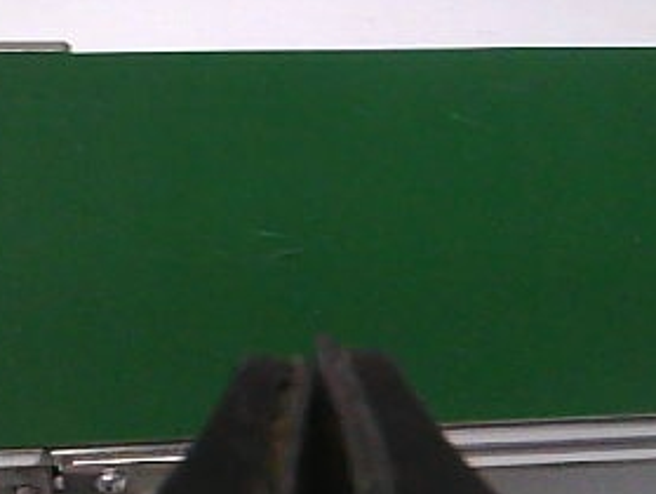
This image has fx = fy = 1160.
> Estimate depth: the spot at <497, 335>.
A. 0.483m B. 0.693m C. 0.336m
C
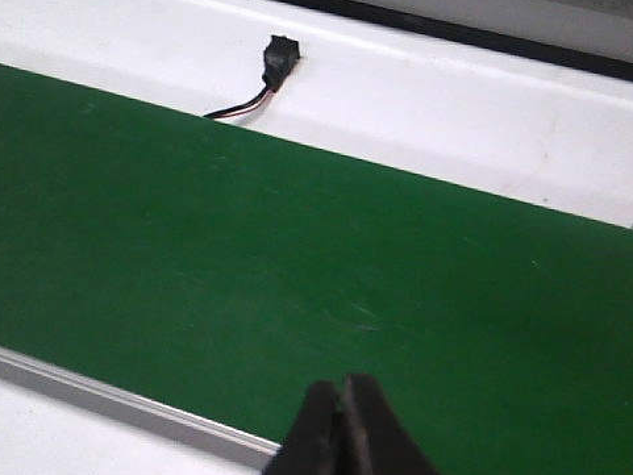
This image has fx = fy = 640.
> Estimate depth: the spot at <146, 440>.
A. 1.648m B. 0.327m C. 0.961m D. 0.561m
B
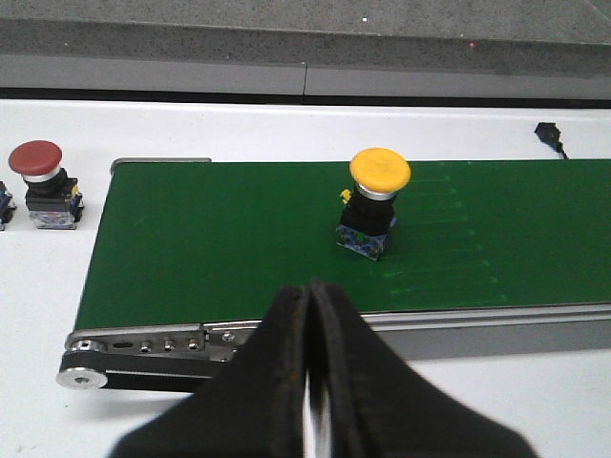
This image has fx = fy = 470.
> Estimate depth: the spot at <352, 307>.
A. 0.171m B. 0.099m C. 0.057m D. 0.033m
B
